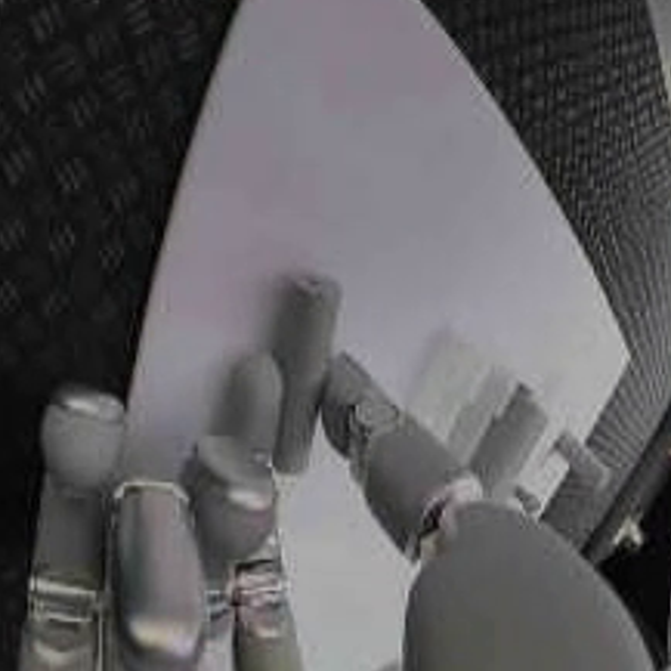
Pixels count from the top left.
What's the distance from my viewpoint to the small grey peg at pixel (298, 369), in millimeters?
That's 120 millimeters.
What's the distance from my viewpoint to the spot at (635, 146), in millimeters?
That's 216 millimeters.
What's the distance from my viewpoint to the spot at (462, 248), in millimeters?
That's 158 millimeters.
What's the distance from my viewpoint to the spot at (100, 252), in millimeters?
That's 93 millimeters.
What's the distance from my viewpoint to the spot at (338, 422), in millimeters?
That's 123 millimeters.
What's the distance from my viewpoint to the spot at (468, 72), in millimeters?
That's 131 millimeters.
